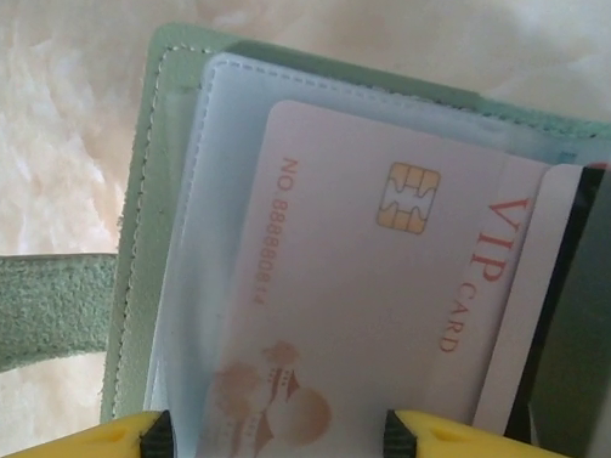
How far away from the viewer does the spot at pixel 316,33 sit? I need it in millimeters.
130 mm
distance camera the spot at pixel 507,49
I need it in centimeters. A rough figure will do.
10 cm
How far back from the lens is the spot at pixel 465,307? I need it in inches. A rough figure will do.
3 in
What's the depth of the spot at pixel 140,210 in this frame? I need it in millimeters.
89 mm
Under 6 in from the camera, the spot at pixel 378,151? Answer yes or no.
yes
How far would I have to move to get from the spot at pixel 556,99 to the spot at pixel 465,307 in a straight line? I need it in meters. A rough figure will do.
0.04 m
